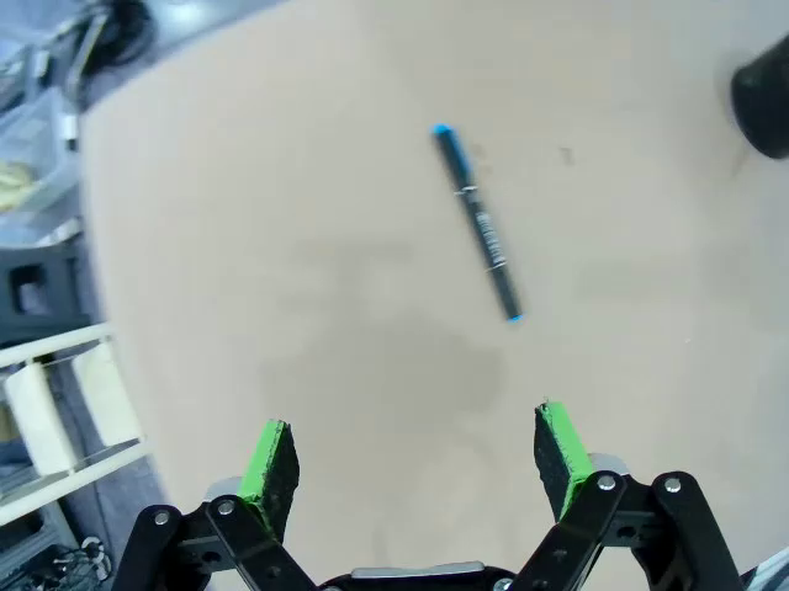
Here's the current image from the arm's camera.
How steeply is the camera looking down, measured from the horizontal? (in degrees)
82°.
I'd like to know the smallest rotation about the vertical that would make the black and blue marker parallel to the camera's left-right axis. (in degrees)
69°.
